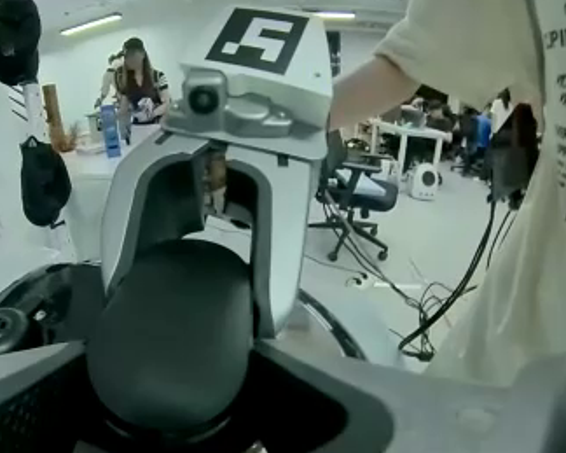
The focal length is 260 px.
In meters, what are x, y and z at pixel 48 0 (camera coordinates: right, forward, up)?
(-3.037, 2.036, 3.466)

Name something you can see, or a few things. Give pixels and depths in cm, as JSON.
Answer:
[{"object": "lid handle", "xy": [173, 334], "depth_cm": 8.8}]

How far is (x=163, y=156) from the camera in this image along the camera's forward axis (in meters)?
0.13

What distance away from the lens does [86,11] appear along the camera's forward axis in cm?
268.7

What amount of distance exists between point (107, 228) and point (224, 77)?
0.10 m

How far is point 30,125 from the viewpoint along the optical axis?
44.7cm

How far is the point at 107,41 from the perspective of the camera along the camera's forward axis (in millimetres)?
3155

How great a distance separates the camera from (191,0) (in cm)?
322.4

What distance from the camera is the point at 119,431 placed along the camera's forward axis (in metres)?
0.07

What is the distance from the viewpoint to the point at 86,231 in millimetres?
1581

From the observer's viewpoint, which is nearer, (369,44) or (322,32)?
(322,32)

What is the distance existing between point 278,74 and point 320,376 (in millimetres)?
138

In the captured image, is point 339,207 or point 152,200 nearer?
point 152,200

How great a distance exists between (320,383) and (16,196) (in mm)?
1253

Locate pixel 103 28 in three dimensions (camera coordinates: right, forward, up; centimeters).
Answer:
(-267.1, 305.0, 343.0)

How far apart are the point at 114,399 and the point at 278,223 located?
98 millimetres

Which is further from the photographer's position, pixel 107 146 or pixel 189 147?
pixel 107 146

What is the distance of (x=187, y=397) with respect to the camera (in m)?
0.07
